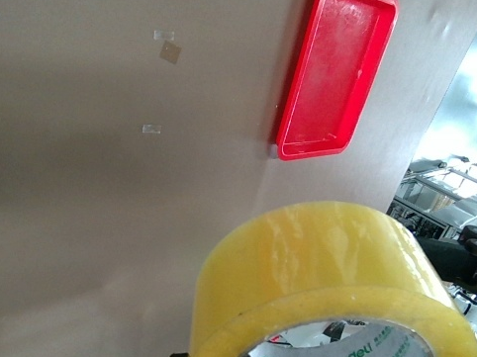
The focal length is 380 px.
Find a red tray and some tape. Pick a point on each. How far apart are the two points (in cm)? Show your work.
Red tray: pixel (351, 24), depth ≈ 76.7 cm
Tape: pixel (321, 263), depth ≈ 11.9 cm
Offset across the image ≈ 47.5 cm
Depth offset = 76.7 - 11.9 = 64.8 cm
Distance = sqrt(offset across the image^2 + depth offset^2) = sqrt(47.5^2 + 64.8^2) = 80.3 cm
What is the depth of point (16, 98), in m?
0.44
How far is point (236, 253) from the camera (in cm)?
13.8
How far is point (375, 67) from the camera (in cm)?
86.0
